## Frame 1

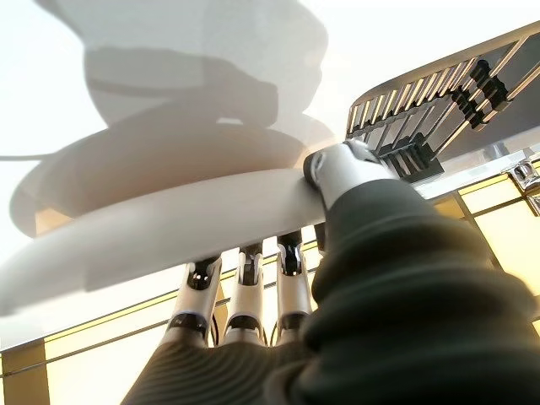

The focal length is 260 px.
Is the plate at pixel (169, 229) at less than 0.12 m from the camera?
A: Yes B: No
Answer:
A
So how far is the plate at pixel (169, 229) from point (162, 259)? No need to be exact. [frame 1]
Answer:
0.01 m.
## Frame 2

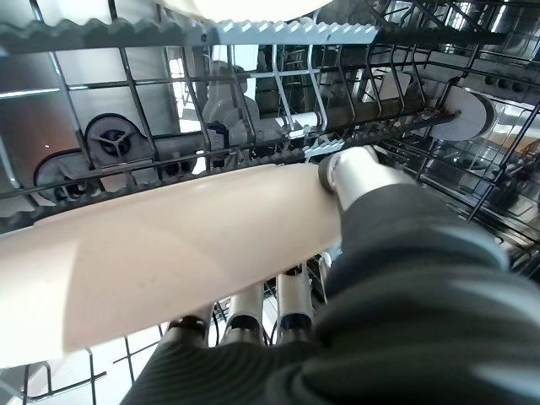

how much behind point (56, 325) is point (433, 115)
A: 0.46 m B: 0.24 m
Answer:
B
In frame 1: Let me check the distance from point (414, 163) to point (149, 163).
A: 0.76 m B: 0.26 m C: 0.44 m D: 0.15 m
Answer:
C
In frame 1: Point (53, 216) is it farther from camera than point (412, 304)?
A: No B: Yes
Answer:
B
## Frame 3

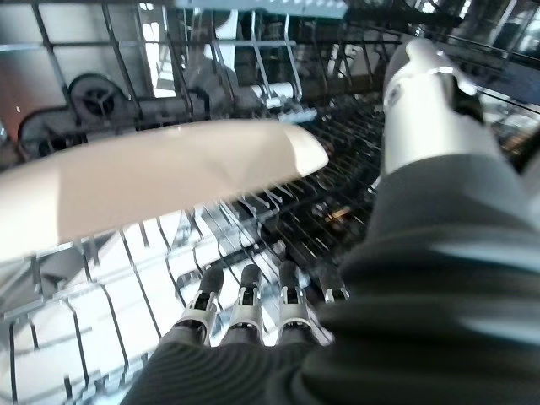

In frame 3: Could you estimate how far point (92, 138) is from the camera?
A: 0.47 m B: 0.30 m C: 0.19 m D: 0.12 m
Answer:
C
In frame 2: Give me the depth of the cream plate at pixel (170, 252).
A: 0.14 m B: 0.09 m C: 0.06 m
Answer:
B
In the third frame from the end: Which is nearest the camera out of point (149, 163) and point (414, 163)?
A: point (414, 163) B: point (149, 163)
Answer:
B
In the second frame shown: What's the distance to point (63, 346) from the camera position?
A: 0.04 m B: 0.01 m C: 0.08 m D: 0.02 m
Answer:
C
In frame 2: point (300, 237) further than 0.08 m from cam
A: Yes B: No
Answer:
A
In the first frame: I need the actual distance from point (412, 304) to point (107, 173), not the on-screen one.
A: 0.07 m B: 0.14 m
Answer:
B
